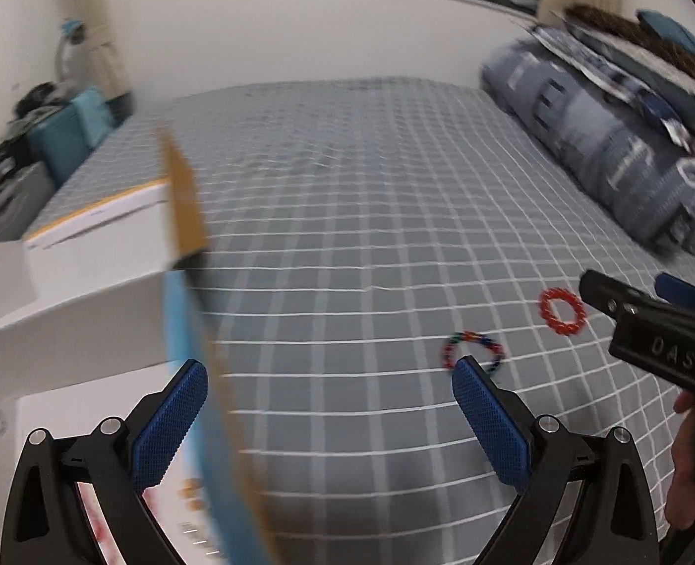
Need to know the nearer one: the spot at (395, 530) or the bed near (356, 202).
The spot at (395, 530) is nearer the lens.

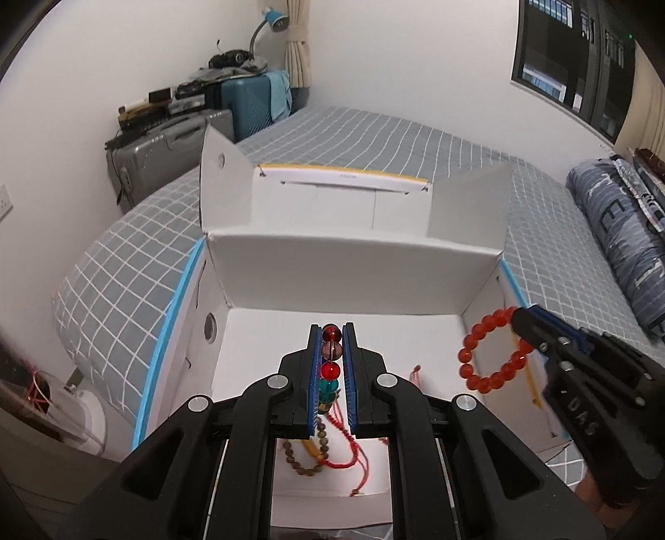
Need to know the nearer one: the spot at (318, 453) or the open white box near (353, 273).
The spot at (318, 453) is nearer the lens.

